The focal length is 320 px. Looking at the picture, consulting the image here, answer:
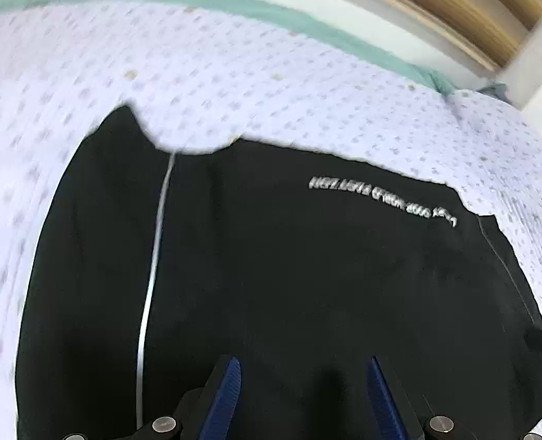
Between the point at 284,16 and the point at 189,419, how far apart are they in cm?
84.7

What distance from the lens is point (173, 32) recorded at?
1.667 ft

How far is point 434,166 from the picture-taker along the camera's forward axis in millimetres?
557

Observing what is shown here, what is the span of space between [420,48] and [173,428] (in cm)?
107.2

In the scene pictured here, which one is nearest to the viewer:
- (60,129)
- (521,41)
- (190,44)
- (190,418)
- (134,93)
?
(190,418)

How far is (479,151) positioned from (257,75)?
23.82 inches

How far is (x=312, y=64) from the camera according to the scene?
615mm

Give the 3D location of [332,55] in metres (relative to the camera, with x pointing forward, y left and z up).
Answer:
(0.683, -0.130, 0.394)

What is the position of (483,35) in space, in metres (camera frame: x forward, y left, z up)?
(0.746, -0.638, 0.640)

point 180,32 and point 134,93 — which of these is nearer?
point 134,93

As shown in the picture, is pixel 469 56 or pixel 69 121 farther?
pixel 469 56

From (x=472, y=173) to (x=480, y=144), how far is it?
0.663 ft

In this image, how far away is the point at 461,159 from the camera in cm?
63.4

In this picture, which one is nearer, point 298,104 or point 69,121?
point 69,121

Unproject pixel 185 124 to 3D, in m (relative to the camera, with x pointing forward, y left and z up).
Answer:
(0.375, 0.105, 0.119)

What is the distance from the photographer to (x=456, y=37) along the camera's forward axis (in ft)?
2.522

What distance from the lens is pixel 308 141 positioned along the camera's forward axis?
447 millimetres

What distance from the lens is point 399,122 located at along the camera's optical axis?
61.4 centimetres

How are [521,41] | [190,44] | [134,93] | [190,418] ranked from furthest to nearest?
[521,41], [190,44], [134,93], [190,418]

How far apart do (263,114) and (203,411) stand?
1.389 ft

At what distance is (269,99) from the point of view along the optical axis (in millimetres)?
476

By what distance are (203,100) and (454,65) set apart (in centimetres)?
89.4

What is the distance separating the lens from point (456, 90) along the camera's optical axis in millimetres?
839
